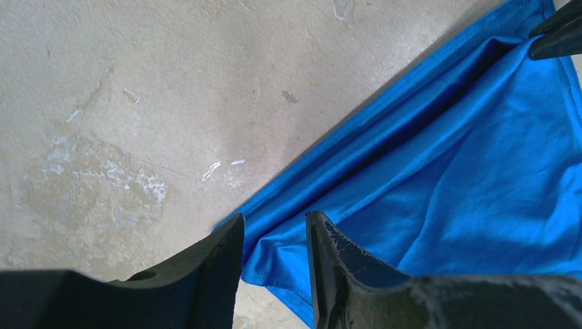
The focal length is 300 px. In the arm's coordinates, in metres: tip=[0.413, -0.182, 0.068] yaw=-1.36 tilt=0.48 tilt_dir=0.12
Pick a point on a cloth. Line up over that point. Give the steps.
Cloth: at (443, 177)
Going straight down, the gripper lands at: (279, 177)
Error right in the picture ≈ 0.110 m
Error up in the picture ≈ 0.000 m
Picture right, in the arm's axes = (cos(yaw), sin(yaw)) = (cos(-1.36), sin(-1.36)) = (0.209, -0.978)
Picture up, in the arm's axes = (-sin(yaw), cos(yaw)) = (0.978, 0.209)
Move = error right × picture right + error up × picture up = 0.110 × (0.209, -0.978) + 0.000 × (0.978, 0.209) = (0.023, -0.108) m
Target = tip + move = (0.413, -0.182) + (0.023, -0.108) = (0.436, -0.290) m
Length of the move = √(0.023² + (-0.108)²) = 0.110 m
Lined up to begin with (within 0.02 m)? 0.110 ≥ 0.02, so no
